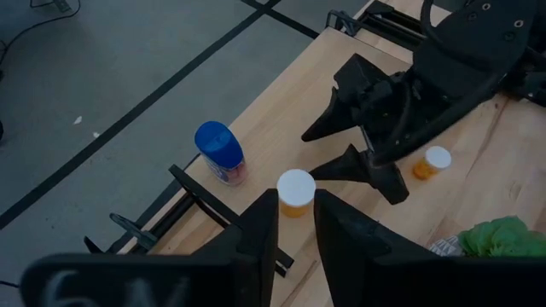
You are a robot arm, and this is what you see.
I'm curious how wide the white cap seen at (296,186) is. Roughly 4.4 cm.
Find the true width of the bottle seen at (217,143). Roughly 4.4 cm.
